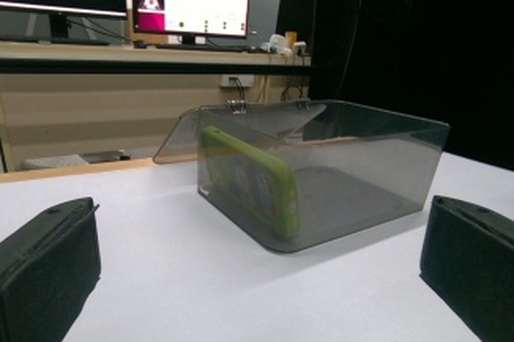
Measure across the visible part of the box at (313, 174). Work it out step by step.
Real size ≈ 26.0 cm
Edge pixels: (198, 182), (435, 167)
Size in the image = √((435 − 198)² + (182 − 167)²) = 237 px
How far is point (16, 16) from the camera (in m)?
1.766
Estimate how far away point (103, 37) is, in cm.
188.1
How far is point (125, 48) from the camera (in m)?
1.418
